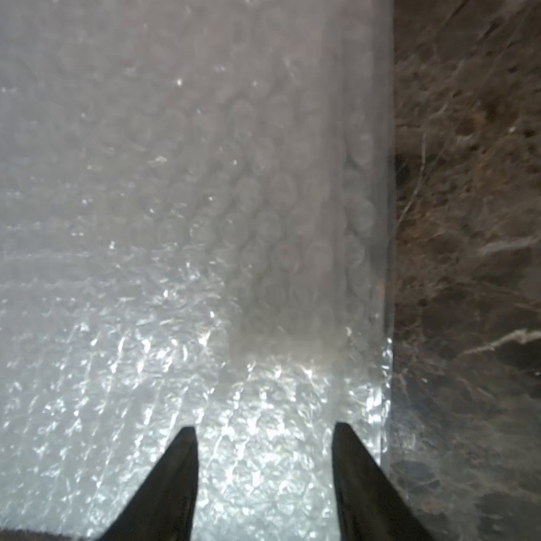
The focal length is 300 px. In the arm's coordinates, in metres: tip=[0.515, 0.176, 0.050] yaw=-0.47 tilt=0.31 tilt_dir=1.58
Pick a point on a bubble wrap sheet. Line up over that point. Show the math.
Bubble wrap sheet: pixel (111, 173)
Spot straight below the gripper: (276, 390)
Error right in the picture ≈ -0.057 m
Error up in the picture ≈ 0.077 m
Picture right, in the arm's axes = (cos(yaw), sin(yaw)) = (cos(-0.47), sin(-0.47)) = (0.892, -0.453)
Picture up, in the arm's axes = (-sin(yaw), cos(yaw)) = (0.453, 0.892)
Move = error right × picture right + error up × picture up = -0.057 × (0.892, -0.453) + 0.077 × (0.453, 0.892) = (-0.016, 0.095) m
Goal = tip + move = (0.515, 0.176) + (-0.016, 0.095) = (0.499, 0.271) m
Distance to move = √((-0.016)² + 0.095²) = 0.096 m
Lined up before the move (within 0.02 m)? 0.096 ≥ 0.02, so no
